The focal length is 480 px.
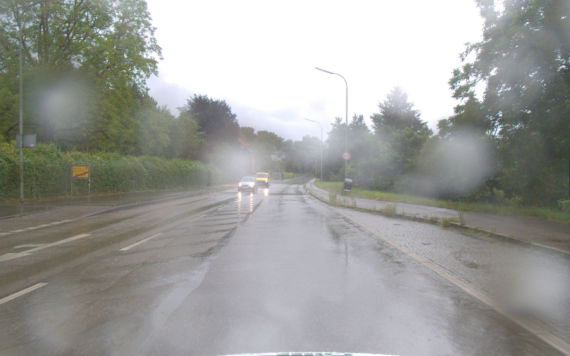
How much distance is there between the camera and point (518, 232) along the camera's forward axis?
40.9ft

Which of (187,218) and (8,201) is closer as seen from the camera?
(187,218)

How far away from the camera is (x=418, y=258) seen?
889 centimetres

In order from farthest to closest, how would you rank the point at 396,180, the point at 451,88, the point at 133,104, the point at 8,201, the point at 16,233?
the point at 133,104, the point at 396,180, the point at 451,88, the point at 8,201, the point at 16,233

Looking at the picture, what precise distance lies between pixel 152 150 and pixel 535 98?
31.4 metres

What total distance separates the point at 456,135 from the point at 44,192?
773 inches

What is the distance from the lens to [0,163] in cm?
2004

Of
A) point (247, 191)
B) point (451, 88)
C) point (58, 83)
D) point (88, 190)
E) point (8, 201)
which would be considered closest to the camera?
point (8, 201)

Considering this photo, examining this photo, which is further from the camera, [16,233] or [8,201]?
[8,201]

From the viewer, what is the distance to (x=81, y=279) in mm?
6566

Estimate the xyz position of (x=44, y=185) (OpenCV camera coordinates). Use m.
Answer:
(-11.92, 0.47, 23.26)

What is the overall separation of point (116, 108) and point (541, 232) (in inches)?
1255

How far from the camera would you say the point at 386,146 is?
123ft

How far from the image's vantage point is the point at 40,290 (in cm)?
590

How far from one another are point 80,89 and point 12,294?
3366 cm

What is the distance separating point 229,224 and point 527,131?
12.6m

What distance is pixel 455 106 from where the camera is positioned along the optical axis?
75.7ft

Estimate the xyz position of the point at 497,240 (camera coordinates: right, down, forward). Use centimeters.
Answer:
(523, 158, 1206)

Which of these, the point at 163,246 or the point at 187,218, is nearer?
the point at 163,246

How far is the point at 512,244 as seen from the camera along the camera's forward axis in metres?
11.3

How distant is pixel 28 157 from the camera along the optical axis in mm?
22487

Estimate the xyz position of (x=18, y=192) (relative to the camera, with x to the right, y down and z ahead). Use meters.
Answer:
(-12.11, 0.72, 21.38)

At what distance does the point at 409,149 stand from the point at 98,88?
25330mm
